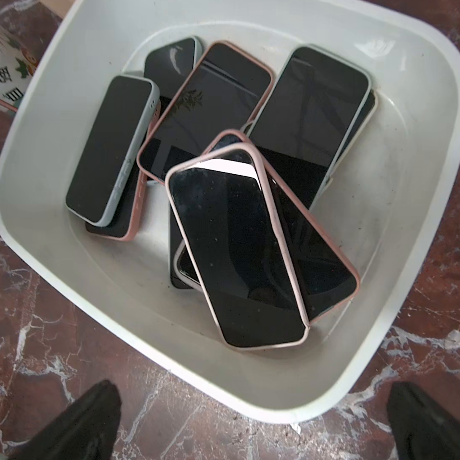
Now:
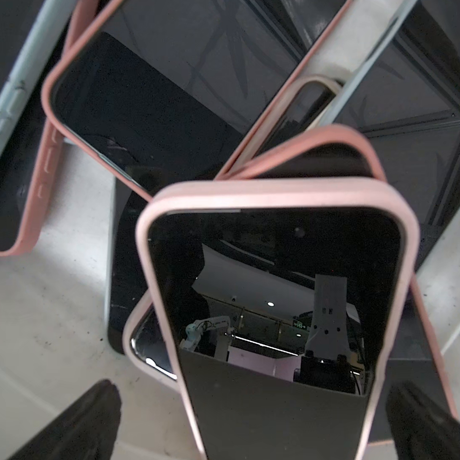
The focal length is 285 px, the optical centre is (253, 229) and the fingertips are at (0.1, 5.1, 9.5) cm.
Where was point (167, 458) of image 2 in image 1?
[201, 335]
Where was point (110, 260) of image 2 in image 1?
[169, 239]
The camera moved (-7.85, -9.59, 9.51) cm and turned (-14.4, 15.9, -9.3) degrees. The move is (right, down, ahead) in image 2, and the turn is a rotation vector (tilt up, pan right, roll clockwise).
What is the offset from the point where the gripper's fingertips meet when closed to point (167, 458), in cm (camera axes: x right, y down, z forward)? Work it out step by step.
In image 1: (201, 335)
Lens distortion: small
With the camera's turn undone = (201, 335) rotated by (14.4, -15.9, 9.3) degrees = (106, 249)
Parallax in y = 249 − 458 = -209 px
Pixels from centre = 249 − 229 = 20 px
Depth = (focal length × move down − pixels from centre × move ahead) ÷ parallax = (285 × (-9.59) − 20 × 9.51) ÷ (-209) = (-2733.15 − 190.2) ÷ (-209) = -2923.35 ÷ (-209) = 14.0 cm
Right of the camera ≈ -4.3 cm
Down from the camera ≈ 10.5 cm
From the fingertips = (right, down, depth) − fingertips = (-4.3, 10.5, 14.0) − (0.1, 5.1, 9.5) = (-4.4, 5.4, 4.5) cm
Between the fingers? no
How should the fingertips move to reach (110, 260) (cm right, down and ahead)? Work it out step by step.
In image 1: (169, 239)
Lens distortion: small
With the camera's turn undone = (169, 239) rotated by (14.4, -15.9, 9.3) degrees = (74, 139)
Parallax in y = 139 − 260 = -121 px
Pixels from centre = 139 − 229 = -90 px
Depth = (focal length × move down − pixels from centre × move ahead) ÷ parallax = (285 × (-9.59) − (-90) × 9.51) ÷ (-121) = (-2733.15 − (-855.9)) ÷ (-121) = -1877.25 ÷ (-121) = 15.5 cm
Right of the camera ≈ -7.8 cm
Down from the camera ≈ 1.5 cm
From the fingertips = (right, down, depth) − fingertips = (-7.8, 1.5, 15.5) − (0.1, 5.1, 9.5) = (-7.9, -3.6, 6.0) cm
Between the fingers? no
